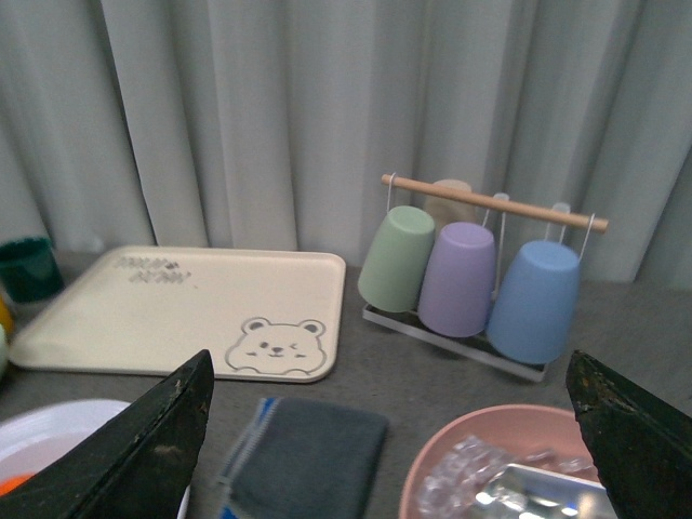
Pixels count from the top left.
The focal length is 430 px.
What advance is still needed to bring the fingertips level with the cup rack at [477, 348] (centimetres)? A rough figure will do. -> around 31 centimetres
which way to nudge the arm for the cup rack at [477, 348], left or right -> right
